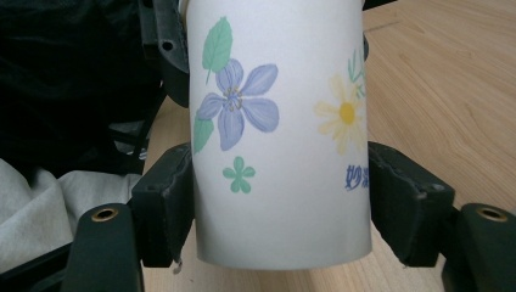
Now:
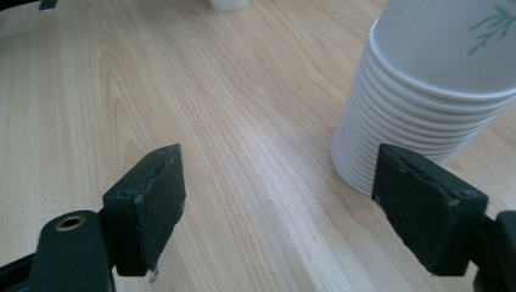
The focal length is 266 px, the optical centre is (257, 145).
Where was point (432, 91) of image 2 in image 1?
out of view
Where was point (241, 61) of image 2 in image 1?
[370, 125]
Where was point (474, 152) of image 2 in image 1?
out of view
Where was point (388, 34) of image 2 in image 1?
out of view
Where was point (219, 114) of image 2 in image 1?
hidden
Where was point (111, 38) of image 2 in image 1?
hidden
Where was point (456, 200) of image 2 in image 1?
on the gripper
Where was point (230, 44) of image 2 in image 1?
hidden
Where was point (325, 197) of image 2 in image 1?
out of view
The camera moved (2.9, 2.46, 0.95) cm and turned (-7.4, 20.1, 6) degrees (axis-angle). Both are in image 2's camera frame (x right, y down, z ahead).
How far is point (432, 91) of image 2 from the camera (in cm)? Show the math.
In image 1: out of view, so can't triangulate
Depth by eye ≈ 11.1 cm
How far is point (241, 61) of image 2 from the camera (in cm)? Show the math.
In image 1: (370, 125)
Lens distortion: small
With the camera's turn undone = (370, 125) rotated by (7.4, -20.1, -6) degrees = (268, 86)
Shift in x = 268 - 241 = 27 px
Pixels from centre = 268 - 257 = 11 px
Depth = (focal length · move right - pixels from centre · move ahead) / shift = (266 · 2.9 - 11 · 0.95) / 27 = (771.4 - 10.45) / 27 = 760.95 / 27 = 28.2 cm
